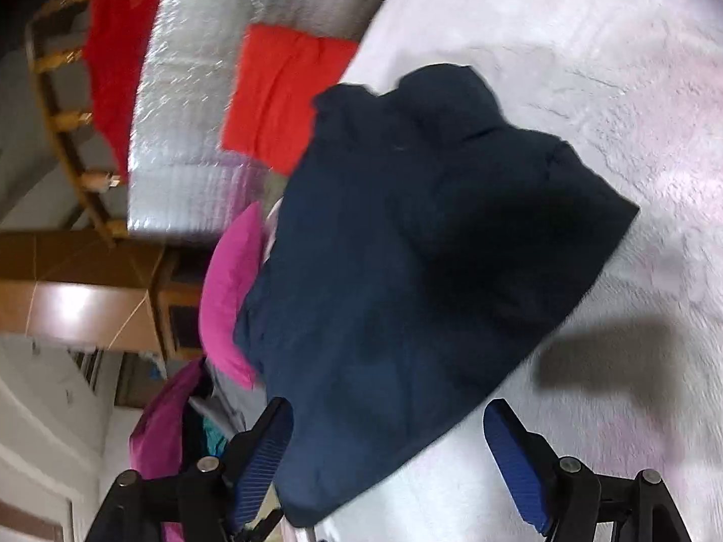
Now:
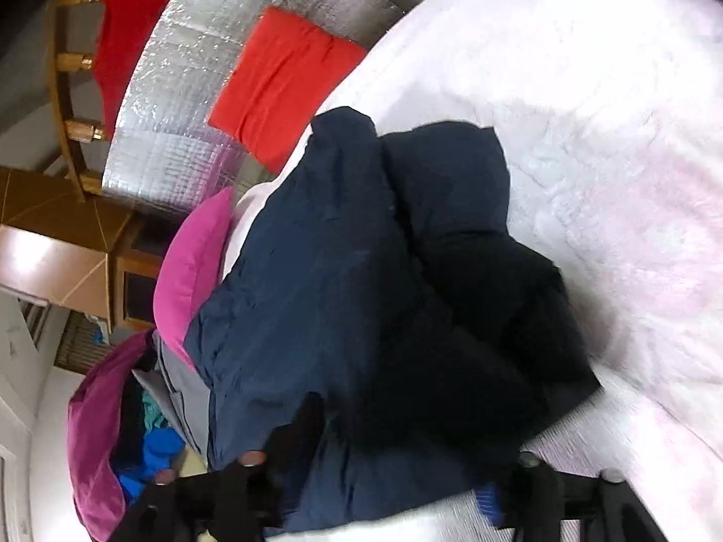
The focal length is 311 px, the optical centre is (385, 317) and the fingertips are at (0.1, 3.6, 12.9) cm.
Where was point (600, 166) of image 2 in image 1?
[621, 80]
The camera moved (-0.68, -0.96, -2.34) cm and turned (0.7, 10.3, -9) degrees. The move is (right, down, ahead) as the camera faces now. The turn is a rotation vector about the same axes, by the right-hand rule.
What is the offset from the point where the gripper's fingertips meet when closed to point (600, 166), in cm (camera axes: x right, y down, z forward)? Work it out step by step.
Same point in image 1: (621, 80)
Lens distortion: too large to triangulate
Estimated depth ≈ 12.1 cm
Right of the camera ≈ 11.5 cm
Down from the camera ≈ -8.1 cm
From the fingertips = (right, down, depth) - fingertips = (11.5, -8.1, 12.1) - (0.1, 3.6, 12.9) = (11.4, -11.7, -0.8) cm
If I closed now, would that point be between the fingertips? no
